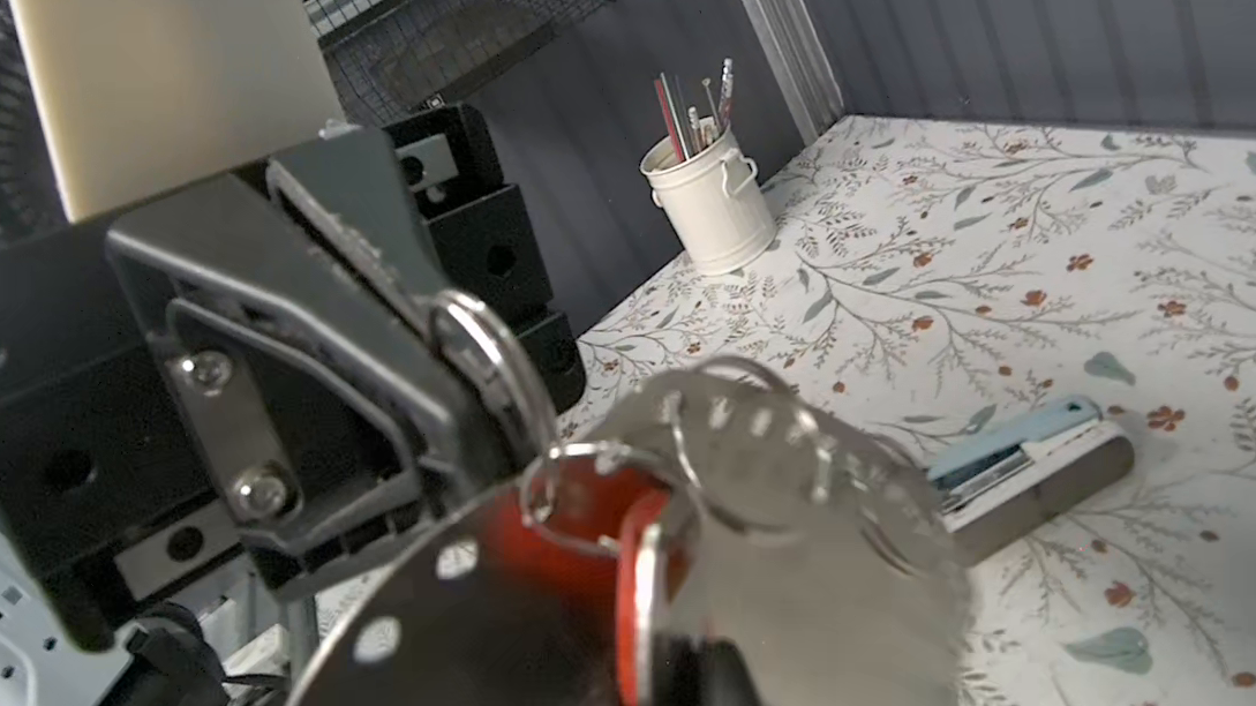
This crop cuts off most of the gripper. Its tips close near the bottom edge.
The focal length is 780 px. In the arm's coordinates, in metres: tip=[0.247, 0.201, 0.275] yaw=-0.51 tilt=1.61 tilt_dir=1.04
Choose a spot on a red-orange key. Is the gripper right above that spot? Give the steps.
Red-orange key: pixel (632, 615)
Spot straight below the gripper: (658, 682)
Gap right in the image ≈ 0.005 m (measured in the arm's xy plane; from this camera angle, the point appears left of the landing spot)
Gap up in the image ≈ -0.004 m
Image right, in the arm's axes = (cos(yaw), sin(yaw)) = (cos(-0.51), sin(-0.51)) = (0.873, -0.488)
Image up, in the arm's axes = (-sin(yaw), cos(yaw)) = (0.488, 0.873)
Move = gap right × image right + gap up × image up = 0.005 × (0.873, -0.488) + (-0.004) × (0.488, 0.873) = (0.002, -0.006) m
New position = tip + move = (0.247, 0.201) + (0.002, -0.006) = (0.249, 0.195) m
Length of the move = √(0.002² + (-0.006)²) = 0.006 m
Lined up (within 0.02 m)? 0.006 < 0.02, so yes
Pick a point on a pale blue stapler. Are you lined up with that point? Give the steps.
Pale blue stapler: pixel (1027, 474)
Spot straight below the gripper: (658, 682)
Gap right in the image ≈ 0.086 m
Gap up in the image ≈ 0.236 m
Image right, in the arm's axes = (cos(yaw), sin(yaw)) = (cos(-0.51), sin(-0.51)) = (0.873, -0.488)
Image up, in the arm's axes = (-sin(yaw), cos(yaw)) = (0.488, 0.873)
Move = gap right × image right + gap up × image up = 0.086 × (0.873, -0.488) + 0.236 × (0.488, 0.873) = (0.190, 0.164) m
New position = tip + move = (0.247, 0.201) + (0.190, 0.164) = (0.437, 0.365) m
Length of the move = √(0.190² + 0.164²) = 0.251 m
Lined up (within 0.02 m)? 0.251 ≥ 0.02, so no
